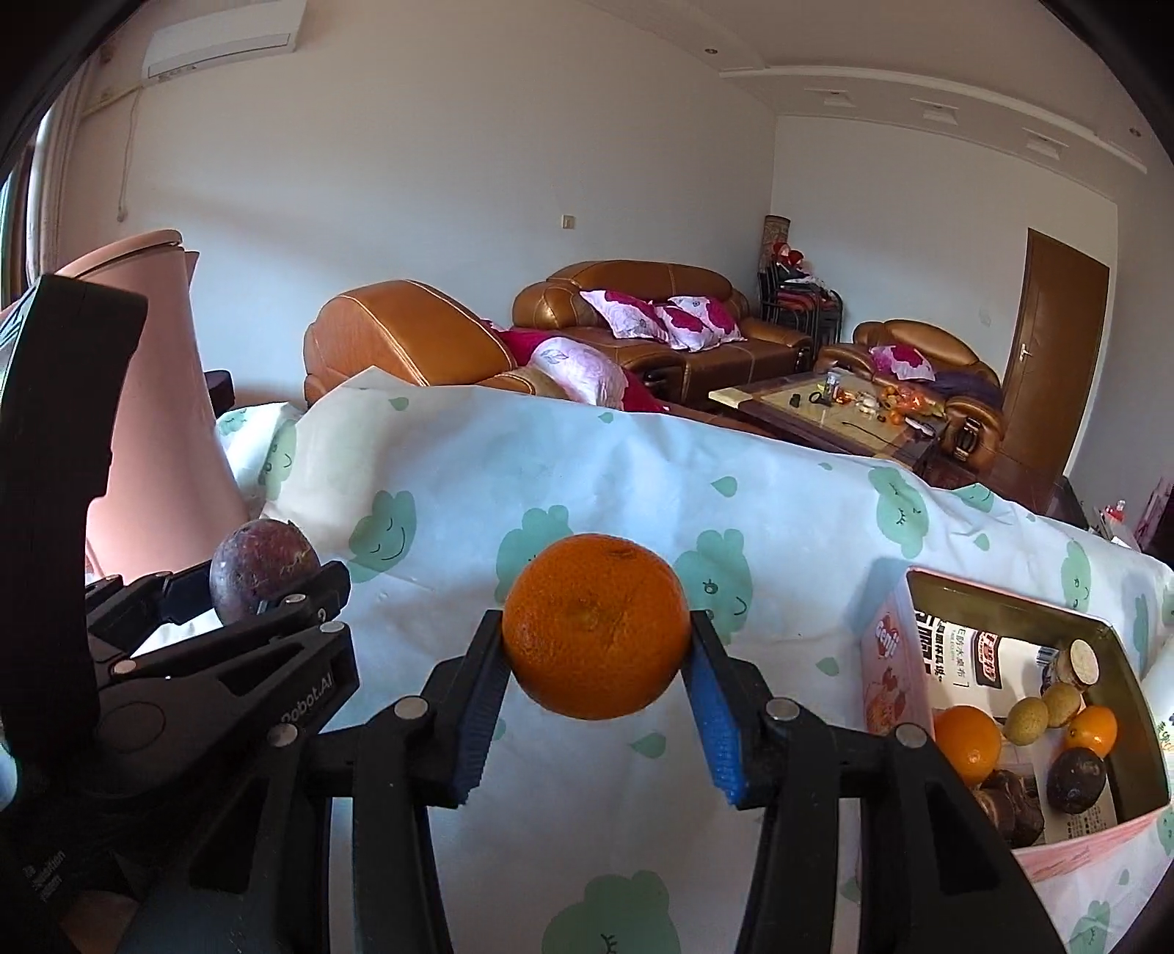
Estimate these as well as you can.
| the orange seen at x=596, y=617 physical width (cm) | 4.3 |
